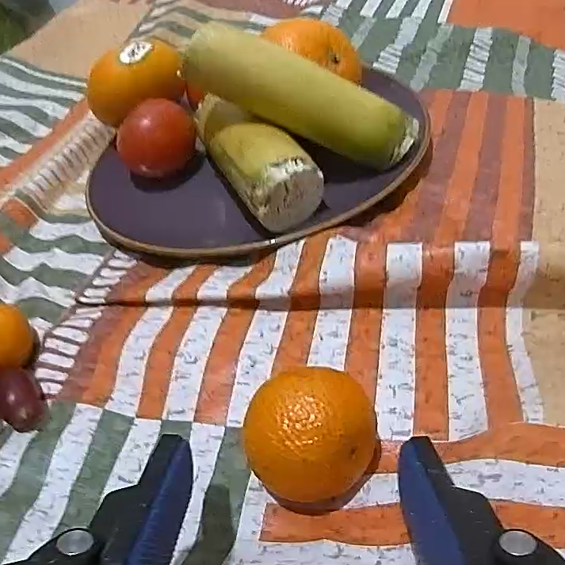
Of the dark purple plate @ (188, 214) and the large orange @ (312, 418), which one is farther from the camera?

The dark purple plate

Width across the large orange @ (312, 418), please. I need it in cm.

3.6 cm

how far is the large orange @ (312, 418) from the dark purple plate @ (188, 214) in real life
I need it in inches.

6.1 in

